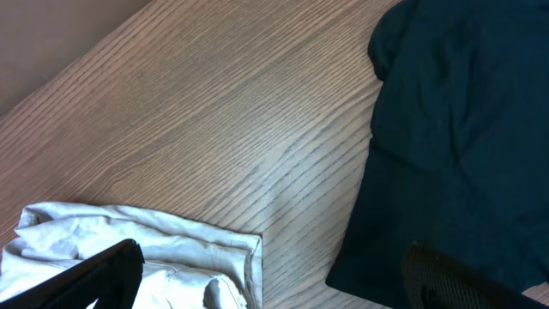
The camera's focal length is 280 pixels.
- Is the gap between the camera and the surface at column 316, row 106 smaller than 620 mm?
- Yep
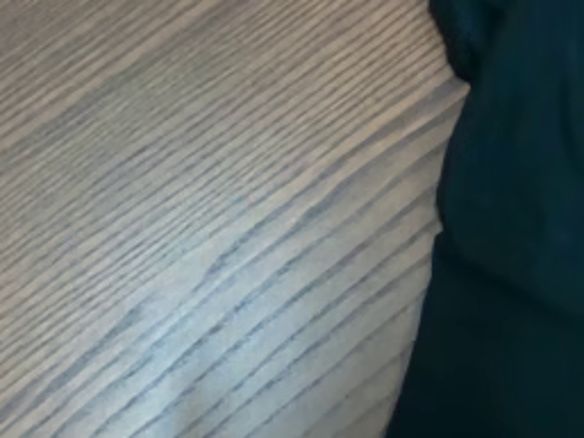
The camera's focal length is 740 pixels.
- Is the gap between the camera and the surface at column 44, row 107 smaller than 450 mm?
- Yep
